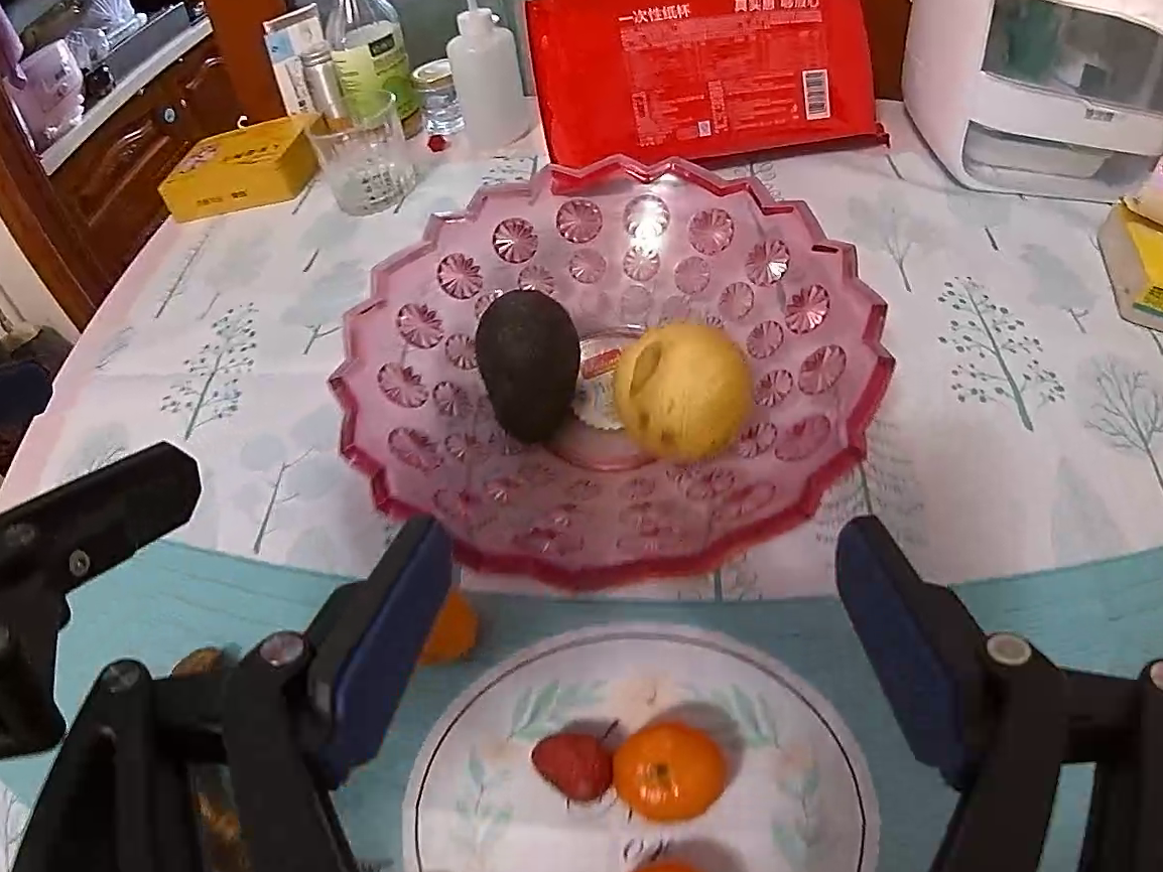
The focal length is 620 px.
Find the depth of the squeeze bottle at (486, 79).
Depth: 49.6 cm.
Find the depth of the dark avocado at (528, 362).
Depth: 30.3 cm.
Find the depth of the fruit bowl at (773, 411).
Depth: 30.6 cm.
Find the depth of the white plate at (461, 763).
Depth: 22.1 cm.
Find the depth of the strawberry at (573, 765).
Depth: 19.8 cm.
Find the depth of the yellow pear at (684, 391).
Depth: 27.0 cm.
